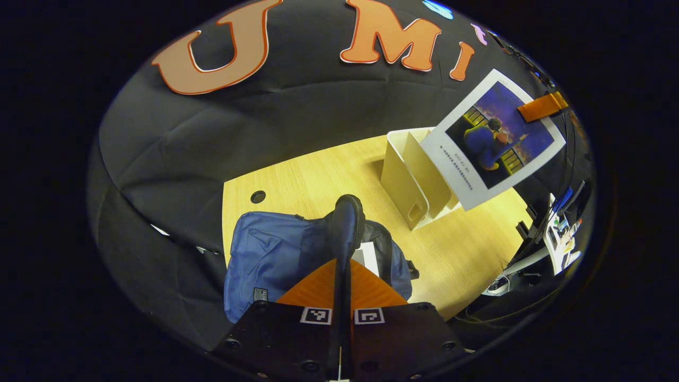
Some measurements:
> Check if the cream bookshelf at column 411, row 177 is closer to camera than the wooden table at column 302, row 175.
yep
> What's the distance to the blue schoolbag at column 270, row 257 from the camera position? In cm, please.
31.5 centimetres
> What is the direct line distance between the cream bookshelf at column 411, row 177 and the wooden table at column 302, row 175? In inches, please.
14.8 inches
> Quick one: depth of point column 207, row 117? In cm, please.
31.3 centimetres
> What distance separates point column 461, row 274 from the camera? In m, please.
0.338 metres
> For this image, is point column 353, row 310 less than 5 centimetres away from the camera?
nope
